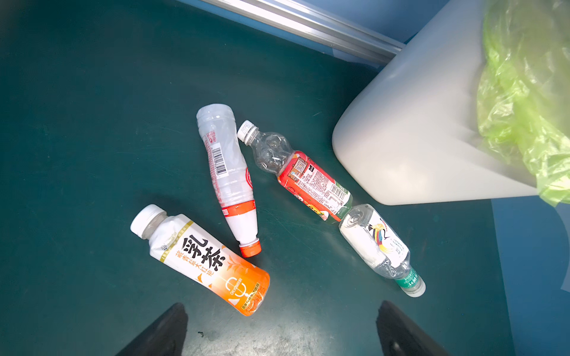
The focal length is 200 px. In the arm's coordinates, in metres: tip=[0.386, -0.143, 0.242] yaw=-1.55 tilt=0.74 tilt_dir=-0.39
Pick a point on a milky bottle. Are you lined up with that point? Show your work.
Milky bottle: at (228, 179)
Where the gripper would land if lowered straight down: (232, 259)
Offset right in the picture ≈ -0.011 m
Offset up in the picture ≈ 0.098 m
Picture right, in the arm's axes = (cos(yaw), sin(yaw)) = (cos(-1.55), sin(-1.55)) = (0.021, -1.000)
Picture up, in the arm's axes = (-sin(yaw), cos(yaw)) = (1.000, 0.021)
Move = offset right × picture right + offset up × picture up = -0.011 × (0.021, -1.000) + 0.098 × (1.000, 0.021) = (0.098, 0.013) m
New position = tip + move = (0.386, -0.143) + (0.098, 0.013) = (0.484, -0.130) m
Length of the move = √(0.098² + 0.013²) = 0.099 m
Lined up (within 0.02 m)? 0.099 ≥ 0.02, so no
